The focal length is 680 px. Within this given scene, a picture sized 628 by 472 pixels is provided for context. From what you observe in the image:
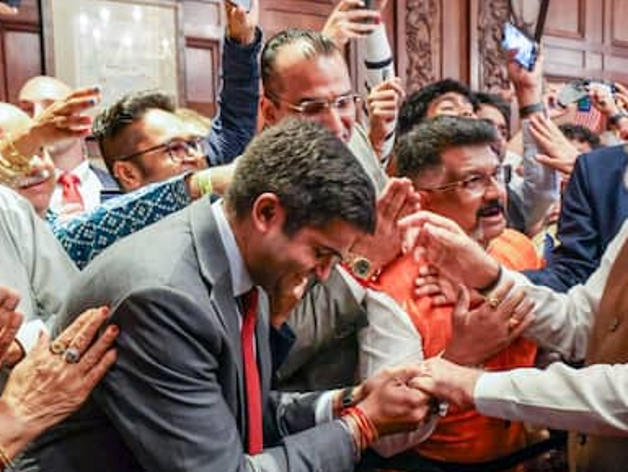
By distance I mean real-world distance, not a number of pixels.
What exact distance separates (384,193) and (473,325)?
34 centimetres

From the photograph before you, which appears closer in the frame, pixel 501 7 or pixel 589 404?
pixel 589 404

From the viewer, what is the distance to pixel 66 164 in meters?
2.63

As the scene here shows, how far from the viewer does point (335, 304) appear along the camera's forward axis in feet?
5.06

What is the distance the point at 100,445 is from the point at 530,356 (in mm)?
1048

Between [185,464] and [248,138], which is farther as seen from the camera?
[248,138]

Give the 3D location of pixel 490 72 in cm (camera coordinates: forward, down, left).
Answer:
(559, -129, -137)

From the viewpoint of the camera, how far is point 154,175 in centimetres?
209

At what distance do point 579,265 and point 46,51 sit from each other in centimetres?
281

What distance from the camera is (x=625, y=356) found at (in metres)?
1.42

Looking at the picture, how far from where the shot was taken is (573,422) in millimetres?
1367

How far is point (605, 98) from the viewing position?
2.93 m

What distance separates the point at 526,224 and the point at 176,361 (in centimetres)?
228

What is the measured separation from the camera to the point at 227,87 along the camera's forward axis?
2164mm

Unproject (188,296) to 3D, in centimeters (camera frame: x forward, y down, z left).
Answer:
(107, 10, 20)

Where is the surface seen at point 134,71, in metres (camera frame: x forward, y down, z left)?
(3.74, -0.93, 1.02)

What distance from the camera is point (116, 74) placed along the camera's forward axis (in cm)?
366

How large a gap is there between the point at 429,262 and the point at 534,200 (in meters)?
1.54

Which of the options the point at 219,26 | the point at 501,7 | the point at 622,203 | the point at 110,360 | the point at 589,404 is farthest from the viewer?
the point at 501,7

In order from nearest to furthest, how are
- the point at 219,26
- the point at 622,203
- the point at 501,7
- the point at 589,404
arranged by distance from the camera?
the point at 589,404 < the point at 622,203 < the point at 219,26 < the point at 501,7

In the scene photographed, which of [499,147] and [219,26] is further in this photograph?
[219,26]

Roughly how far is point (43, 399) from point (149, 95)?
143 cm

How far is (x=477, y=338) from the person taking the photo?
152 cm
